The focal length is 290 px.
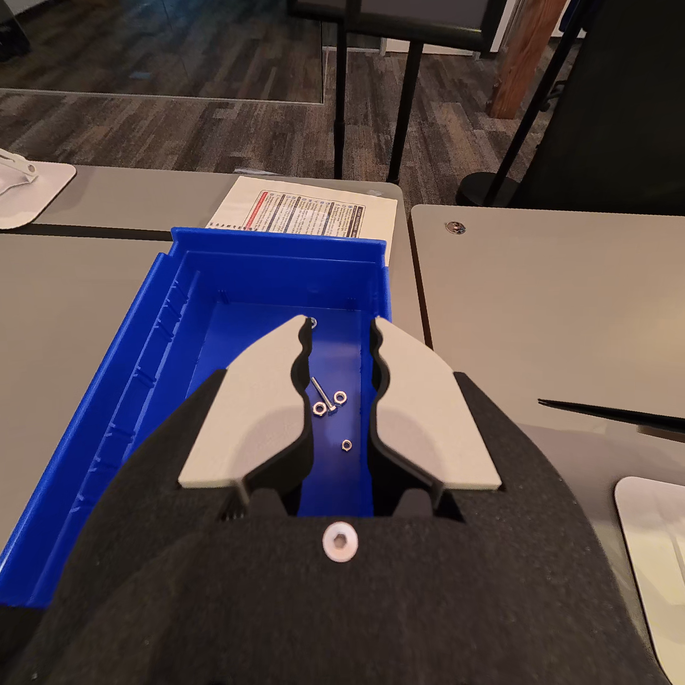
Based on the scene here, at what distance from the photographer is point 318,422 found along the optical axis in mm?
294

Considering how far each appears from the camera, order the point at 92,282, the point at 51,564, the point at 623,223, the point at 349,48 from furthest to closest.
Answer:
the point at 349,48
the point at 623,223
the point at 92,282
the point at 51,564

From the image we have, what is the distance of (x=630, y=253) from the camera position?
49.3cm

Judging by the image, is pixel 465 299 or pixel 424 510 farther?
pixel 465 299

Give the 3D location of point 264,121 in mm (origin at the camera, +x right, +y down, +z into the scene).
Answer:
(-569, -1612, 2097)

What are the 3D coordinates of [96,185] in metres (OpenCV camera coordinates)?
(-0.405, -0.258, 0.473)

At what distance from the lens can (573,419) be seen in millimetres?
339

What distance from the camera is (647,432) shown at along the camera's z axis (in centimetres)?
23.2

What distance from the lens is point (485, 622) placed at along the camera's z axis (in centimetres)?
4.1

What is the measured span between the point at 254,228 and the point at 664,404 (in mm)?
592

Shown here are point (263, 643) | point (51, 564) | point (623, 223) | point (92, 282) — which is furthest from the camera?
point (623, 223)

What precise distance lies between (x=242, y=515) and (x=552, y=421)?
1.262 ft

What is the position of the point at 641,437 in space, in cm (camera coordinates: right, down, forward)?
(34.5, 11.0, 33.2)

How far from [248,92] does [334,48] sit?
132.8 centimetres

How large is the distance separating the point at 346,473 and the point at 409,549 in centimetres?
24.0

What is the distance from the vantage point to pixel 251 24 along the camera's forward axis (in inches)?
128.33

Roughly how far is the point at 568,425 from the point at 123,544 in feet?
1.371

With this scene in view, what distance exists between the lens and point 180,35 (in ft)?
9.830

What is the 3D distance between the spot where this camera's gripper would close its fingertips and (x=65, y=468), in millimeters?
195

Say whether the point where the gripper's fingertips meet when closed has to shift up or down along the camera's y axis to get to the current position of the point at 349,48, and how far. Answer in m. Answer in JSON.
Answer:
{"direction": "up", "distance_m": 3.035}

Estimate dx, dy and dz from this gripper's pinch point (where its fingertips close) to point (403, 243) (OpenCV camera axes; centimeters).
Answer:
(9.3, -14.1, 29.5)

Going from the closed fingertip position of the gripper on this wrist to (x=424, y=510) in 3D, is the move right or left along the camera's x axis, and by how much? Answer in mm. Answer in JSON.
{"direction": "right", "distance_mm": 17}

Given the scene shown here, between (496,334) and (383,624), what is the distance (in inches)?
16.22

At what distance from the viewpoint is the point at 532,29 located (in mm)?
1826

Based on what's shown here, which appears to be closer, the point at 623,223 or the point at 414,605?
the point at 414,605

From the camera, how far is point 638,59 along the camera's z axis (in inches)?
20.76
